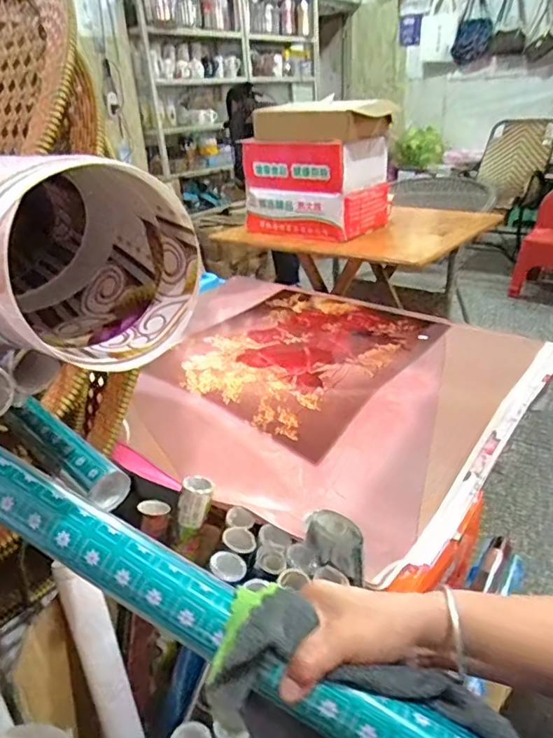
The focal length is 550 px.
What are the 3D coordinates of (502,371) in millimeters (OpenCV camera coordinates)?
(520, 6, 1261)

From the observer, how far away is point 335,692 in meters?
0.37

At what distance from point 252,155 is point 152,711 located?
146.9 cm

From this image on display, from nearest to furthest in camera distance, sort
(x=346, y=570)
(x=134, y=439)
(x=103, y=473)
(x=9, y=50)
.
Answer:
(x=103, y=473) < (x=346, y=570) < (x=9, y=50) < (x=134, y=439)

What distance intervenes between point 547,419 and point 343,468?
1321 mm

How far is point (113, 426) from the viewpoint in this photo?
824 mm

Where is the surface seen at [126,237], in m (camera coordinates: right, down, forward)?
(-0.121, -0.107, 0.443)

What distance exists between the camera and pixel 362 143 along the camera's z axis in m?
1.56

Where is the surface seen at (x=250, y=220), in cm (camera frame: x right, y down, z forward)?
(-8.5, -49.3, 181.7)

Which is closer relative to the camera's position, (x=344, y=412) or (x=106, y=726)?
(x=106, y=726)

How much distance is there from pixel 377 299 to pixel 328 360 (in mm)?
982

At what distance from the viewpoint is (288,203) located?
5.550ft

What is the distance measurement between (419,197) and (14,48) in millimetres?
1944

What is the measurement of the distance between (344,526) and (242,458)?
31.0 cm

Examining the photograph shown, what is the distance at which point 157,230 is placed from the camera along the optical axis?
41.3 cm

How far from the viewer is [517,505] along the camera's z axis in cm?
163.7

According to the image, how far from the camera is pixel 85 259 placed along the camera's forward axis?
0.47m

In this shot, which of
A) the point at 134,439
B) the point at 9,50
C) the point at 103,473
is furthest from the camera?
the point at 134,439

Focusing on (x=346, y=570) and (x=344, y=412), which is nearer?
(x=346, y=570)

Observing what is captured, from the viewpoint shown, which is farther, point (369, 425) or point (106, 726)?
point (369, 425)

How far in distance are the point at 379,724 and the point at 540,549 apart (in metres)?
1.30

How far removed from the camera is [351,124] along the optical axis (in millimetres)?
1506

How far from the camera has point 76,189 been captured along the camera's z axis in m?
0.42
